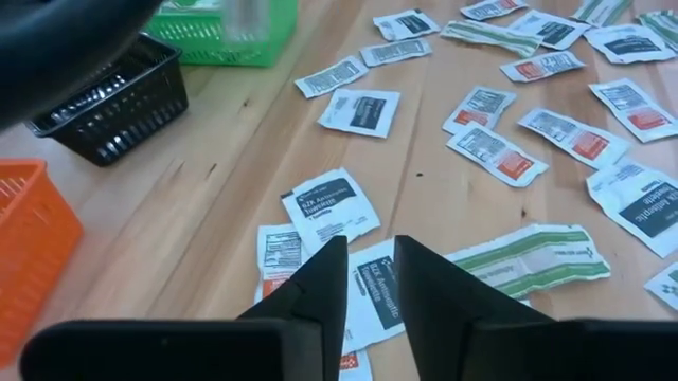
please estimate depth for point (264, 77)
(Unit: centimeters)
32.3cm.
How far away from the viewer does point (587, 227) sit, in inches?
7.8in.
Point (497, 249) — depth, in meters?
0.194m.
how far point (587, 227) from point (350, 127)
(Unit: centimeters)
16.8cm.
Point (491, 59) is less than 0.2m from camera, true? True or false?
False.
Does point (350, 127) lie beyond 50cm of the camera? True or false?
False.
